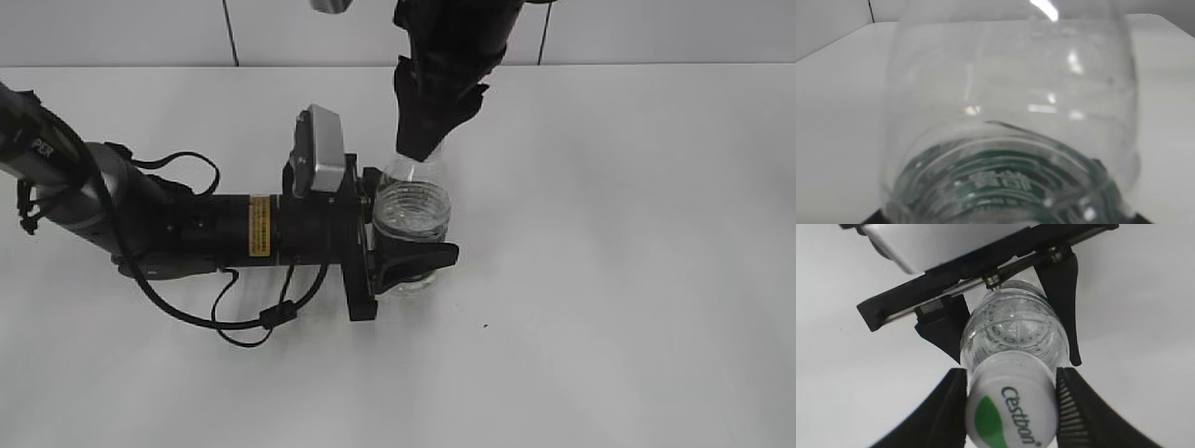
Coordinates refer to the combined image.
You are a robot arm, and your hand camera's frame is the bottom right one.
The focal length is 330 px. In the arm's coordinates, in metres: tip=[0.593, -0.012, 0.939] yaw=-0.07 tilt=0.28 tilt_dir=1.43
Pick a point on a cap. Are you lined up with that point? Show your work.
Cap: at (1011, 418)
Where the gripper would land: (1012, 393)
Error right in the image: about -0.001 m
Error up in the image: about -0.002 m
Image right, in the arm's axes = (cos(yaw), sin(yaw)) = (cos(-0.07), sin(-0.07)) = (0.998, -0.070)
Image up, in the arm's axes = (-sin(yaw), cos(yaw)) = (0.070, 0.998)
Move = error right * image right + error up * image up = -0.001 * (0.998, -0.070) + (-0.002) * (0.070, 0.998) = (-0.001, -0.002) m
Goal = tip + move = (0.593, -0.012) + (-0.001, -0.002) = (0.592, -0.014) m
Distance to move = sqrt((-0.001)^2 + (-0.002)^2) = 0.002 m
Lined up (within 0.02 m)? 0.002 < 0.02, so yes
